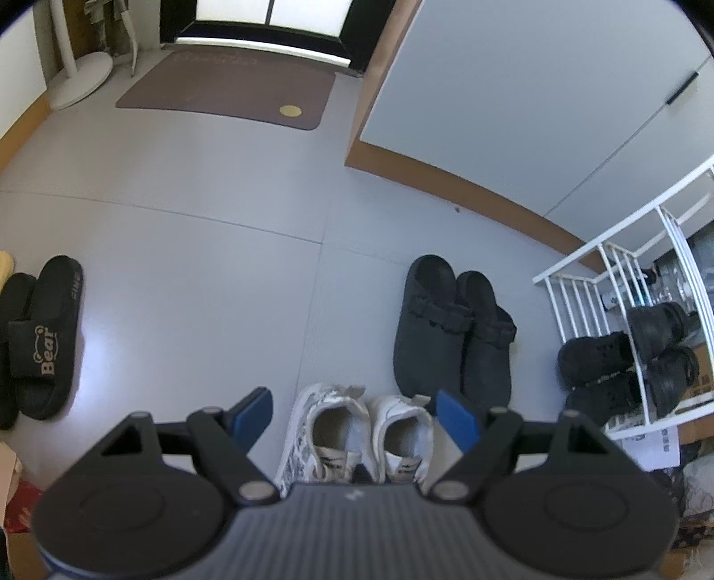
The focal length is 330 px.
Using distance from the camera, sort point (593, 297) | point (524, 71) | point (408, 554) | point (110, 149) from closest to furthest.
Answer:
1. point (408, 554)
2. point (524, 71)
3. point (110, 149)
4. point (593, 297)

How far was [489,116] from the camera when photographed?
0.449m

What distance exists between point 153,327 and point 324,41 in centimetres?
84.2

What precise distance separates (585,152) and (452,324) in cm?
43.8

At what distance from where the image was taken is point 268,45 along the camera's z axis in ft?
2.234

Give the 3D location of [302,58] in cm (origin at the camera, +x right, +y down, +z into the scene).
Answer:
(-15.3, -73.5, 72.8)

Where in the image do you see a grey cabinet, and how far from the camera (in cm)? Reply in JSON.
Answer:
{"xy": [513, 89], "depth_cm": 38.9}

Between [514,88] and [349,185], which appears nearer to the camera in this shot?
[514,88]

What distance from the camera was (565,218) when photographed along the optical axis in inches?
24.90

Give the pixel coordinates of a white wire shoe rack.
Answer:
(570, 261)

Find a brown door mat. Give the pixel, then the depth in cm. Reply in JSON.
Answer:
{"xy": [231, 89], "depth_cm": 61.3}

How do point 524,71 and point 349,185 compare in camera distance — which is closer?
point 524,71

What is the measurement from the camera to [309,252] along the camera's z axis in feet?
1.710

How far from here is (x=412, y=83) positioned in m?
0.420

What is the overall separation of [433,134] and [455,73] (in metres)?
0.131

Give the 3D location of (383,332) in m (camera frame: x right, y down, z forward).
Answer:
(0.042, 0.025, 0.511)

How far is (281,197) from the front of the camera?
54.4 centimetres

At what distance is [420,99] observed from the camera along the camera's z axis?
446 mm

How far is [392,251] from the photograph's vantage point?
0.572 m

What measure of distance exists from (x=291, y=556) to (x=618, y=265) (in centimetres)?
75.6
